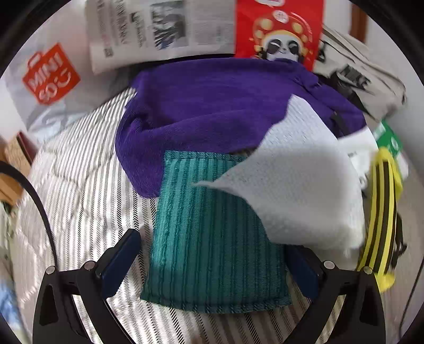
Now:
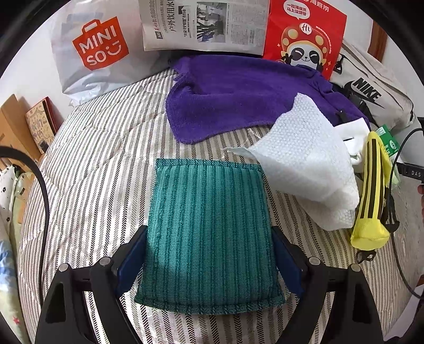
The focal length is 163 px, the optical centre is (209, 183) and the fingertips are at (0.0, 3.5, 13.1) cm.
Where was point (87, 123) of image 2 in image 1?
[50, 170]
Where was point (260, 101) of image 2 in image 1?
[236, 121]
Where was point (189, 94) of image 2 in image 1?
[139, 131]
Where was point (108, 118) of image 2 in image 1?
[67, 163]
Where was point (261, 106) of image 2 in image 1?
[239, 126]
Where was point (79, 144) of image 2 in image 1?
[45, 195]
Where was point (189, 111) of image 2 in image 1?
[146, 152]
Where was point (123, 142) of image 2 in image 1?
[81, 196]
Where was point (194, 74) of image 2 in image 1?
[154, 91]
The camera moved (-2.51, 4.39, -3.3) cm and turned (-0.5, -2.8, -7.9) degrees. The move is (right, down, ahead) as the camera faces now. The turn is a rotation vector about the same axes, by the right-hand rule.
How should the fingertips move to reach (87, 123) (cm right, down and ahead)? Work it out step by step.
In image 1: (50, 170)
Lens distortion: too large to triangulate
Estimated depth ≈ 19.8 cm
Right of the camera ≈ -20.0 cm
Down from the camera ≈ -9.8 cm
From the fingertips = (right, down, depth) - fingertips = (-20.0, -9.8, 19.8) - (0.0, 3.5, 13.1) = (-20.0, -13.3, 6.7) cm
Between the fingers? no
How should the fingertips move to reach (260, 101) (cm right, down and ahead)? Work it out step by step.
In image 1: (236, 121)
Lens distortion: too large to triangulate
Estimated depth ≈ 15.5 cm
Right of the camera ≈ 5.5 cm
Down from the camera ≈ -8.9 cm
From the fingertips = (right, down, depth) - fingertips = (5.5, -8.9, 15.5) - (0.0, 3.5, 13.1) = (5.5, -12.4, 2.4) cm
Between the fingers? no
